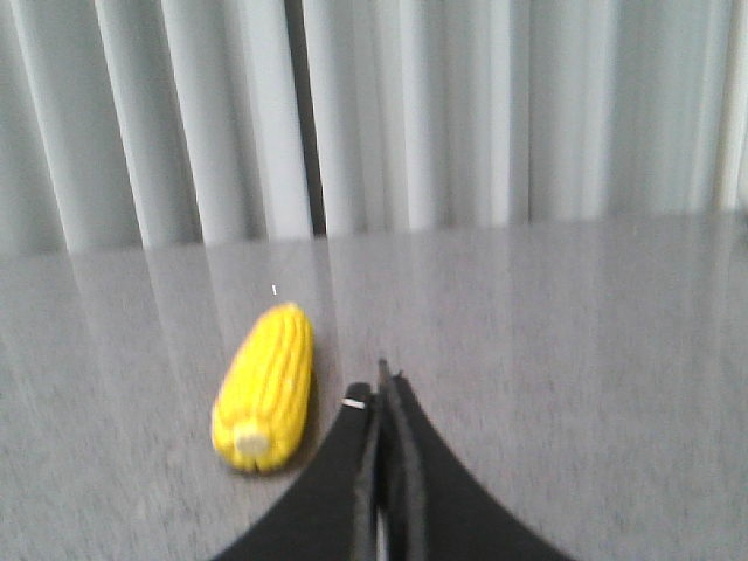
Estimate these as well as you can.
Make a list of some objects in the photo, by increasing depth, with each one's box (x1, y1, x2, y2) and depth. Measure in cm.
yellow corn cob: [212, 303, 312, 471], 30.7 cm
white curtain: [0, 0, 748, 256], 76.7 cm

